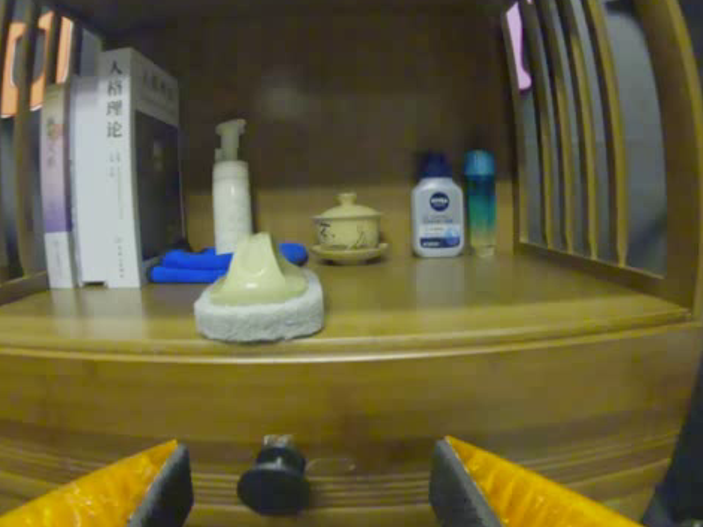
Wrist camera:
[request] Give me the range from the camera to the pump bottle.
[reply] 532 mm.
[request] Is a white lotion bottle in the frame? (Y/N)
[reply] Y.
[request] nearer the camera? the spot at pixel (623,276) or the round dark drawer knob
[reply] The round dark drawer knob.
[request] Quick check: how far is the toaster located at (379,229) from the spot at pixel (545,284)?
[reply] There isn't a toaster in this view.
